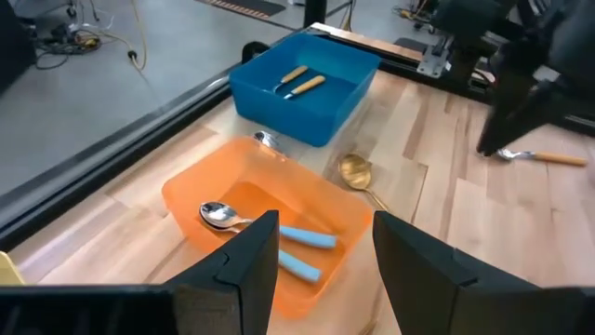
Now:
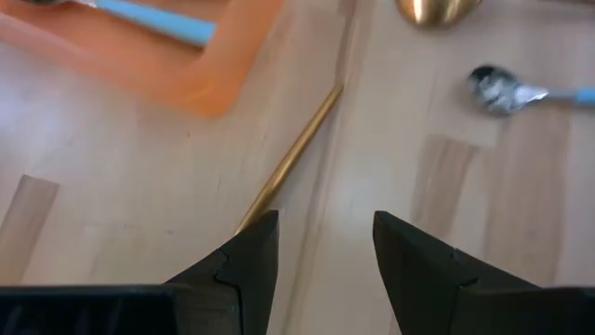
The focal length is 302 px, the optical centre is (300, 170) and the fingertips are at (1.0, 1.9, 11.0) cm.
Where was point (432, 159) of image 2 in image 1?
out of view
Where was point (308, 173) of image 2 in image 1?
out of view
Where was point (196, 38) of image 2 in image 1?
[309, 278]
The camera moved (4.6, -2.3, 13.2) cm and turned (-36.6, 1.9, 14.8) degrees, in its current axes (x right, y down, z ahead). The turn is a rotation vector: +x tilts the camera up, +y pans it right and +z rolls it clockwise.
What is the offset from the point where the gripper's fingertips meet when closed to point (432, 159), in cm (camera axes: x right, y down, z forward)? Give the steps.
Same point in image 1: out of view, so can't triangulate
Depth by eye ~ 17.5 cm
Right of the camera = (x - centre x) * depth / focal length = (432 - 300) * 17.5 / 302 = 7.6 cm
Down from the camera = (y - centre y) * depth / focal length = (159 - 170) * 17.5 / 302 = -0.6 cm
Offset = (right, down, depth) - fingertips = (7.6, -0.6, 17.5) - (1.0, 1.9, 11.0) = (6.6, -2.5, 6.5) cm
Between the fingers? no
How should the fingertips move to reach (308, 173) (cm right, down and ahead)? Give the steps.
Same point in image 1: out of view, so can't triangulate
Depth by eye ~ 17.3 cm
Right of the camera = (x - centre x) * depth / focal length = (308 - 300) * 17.3 / 302 = 0.5 cm
Down from the camera = (y - centre y) * depth / focal length = (173 - 170) * 17.3 / 302 = 0.2 cm
Offset = (right, down, depth) - fingertips = (0.5, 0.2, 17.3) - (1.0, 1.9, 11.0) = (-0.5, -1.7, 6.3) cm
Between the fingers? no
